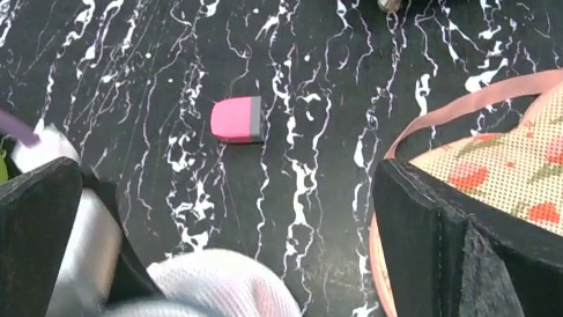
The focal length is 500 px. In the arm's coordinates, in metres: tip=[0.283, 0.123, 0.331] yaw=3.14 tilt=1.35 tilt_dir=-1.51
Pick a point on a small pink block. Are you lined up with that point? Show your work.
Small pink block: at (236, 113)
Going straight down, the gripper lands at: (339, 290)
Gap right in the image ≈ -0.085 m
Gap up in the image ≈ 0.169 m
Image right, in the arm's axes = (cos(yaw), sin(yaw)) = (cos(3.14), sin(3.14)) = (-1.000, 0.002)
Image up, in the arm's axes = (-sin(yaw), cos(yaw)) = (-0.002, -1.000)
Move = gap right · image right + gap up · image up = -0.085 · (-1.000, 0.002) + 0.169 · (-0.002, -1.000) = (0.085, -0.169) m
New position = tip + move = (0.283, 0.123) + (0.085, -0.169) = (0.368, -0.046) m
Distance to move = √(0.085² + (-0.169)²) = 0.189 m
Lined up (within 0.02 m)? 0.189 ≥ 0.02, so no
